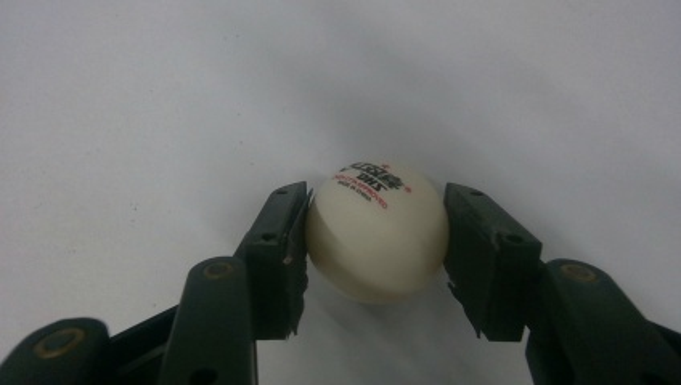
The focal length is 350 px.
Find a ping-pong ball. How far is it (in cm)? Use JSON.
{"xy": [376, 226], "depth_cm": 8.0}
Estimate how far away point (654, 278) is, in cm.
12.4
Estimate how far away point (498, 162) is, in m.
0.128
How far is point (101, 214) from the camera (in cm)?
12.1
